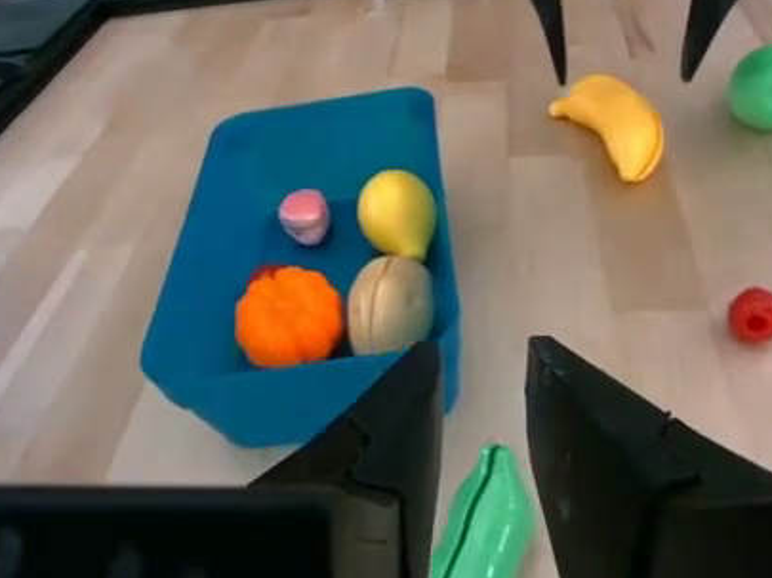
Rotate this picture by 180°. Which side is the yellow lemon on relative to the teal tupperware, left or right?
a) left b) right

a

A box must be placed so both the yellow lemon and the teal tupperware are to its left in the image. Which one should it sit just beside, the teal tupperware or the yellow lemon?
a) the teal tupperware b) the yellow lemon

b

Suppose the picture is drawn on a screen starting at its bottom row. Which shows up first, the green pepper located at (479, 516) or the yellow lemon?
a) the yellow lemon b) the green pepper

b

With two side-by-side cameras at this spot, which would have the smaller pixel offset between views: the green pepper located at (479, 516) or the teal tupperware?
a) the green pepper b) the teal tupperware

b

